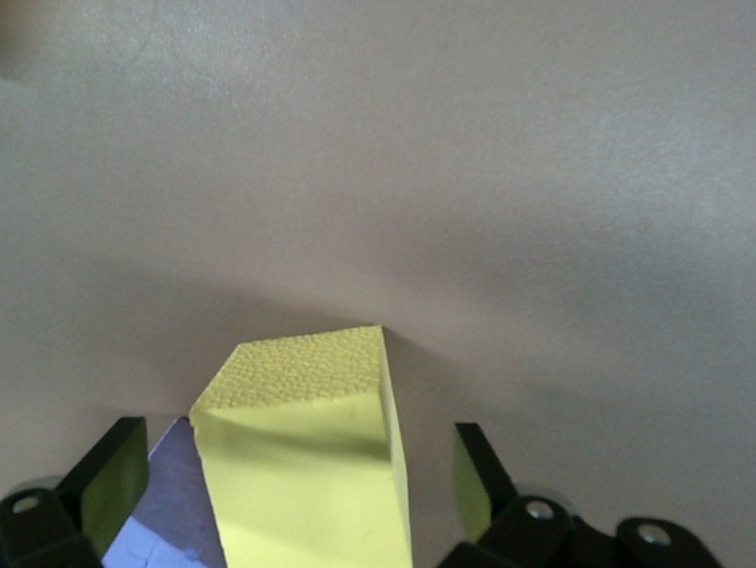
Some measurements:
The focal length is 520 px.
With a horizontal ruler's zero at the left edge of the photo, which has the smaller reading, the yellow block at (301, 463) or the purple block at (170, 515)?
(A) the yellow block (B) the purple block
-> (B)
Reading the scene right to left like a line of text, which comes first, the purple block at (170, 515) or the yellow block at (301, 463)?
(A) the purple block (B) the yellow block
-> (B)
